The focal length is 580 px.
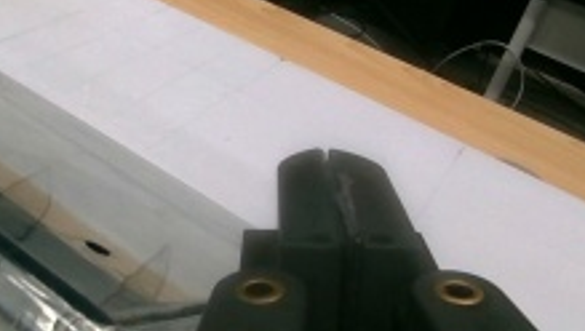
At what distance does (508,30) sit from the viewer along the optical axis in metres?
1.55

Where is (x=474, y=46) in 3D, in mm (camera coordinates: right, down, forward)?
(500, -327, 1618)

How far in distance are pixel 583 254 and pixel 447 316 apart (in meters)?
0.24

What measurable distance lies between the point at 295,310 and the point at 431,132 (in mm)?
273

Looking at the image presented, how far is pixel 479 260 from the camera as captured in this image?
10.06 inches

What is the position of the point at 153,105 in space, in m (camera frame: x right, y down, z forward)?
(-0.072, -0.031, 0.300)

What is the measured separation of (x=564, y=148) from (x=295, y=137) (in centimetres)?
19.0

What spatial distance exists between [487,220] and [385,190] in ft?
0.65

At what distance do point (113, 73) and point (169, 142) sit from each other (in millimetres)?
66

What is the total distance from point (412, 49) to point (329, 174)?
1.73 metres

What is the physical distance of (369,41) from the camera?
192.8cm

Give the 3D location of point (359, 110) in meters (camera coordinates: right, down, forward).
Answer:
(0.038, -0.031, 0.331)

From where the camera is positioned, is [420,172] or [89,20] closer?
[420,172]

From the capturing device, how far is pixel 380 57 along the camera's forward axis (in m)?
0.43

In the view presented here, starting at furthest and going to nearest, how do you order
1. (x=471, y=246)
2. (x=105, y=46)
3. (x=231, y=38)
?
(x=231, y=38), (x=105, y=46), (x=471, y=246)

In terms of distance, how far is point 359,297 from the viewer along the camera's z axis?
0.263 ft

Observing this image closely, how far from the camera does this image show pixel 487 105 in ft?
1.32

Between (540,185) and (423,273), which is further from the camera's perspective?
(540,185)

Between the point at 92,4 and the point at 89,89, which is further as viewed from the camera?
the point at 92,4

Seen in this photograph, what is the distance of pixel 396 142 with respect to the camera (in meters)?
0.31

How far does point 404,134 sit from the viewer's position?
32.1 cm

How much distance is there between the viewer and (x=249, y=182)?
267 millimetres

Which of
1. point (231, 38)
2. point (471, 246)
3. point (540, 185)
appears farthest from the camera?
point (231, 38)
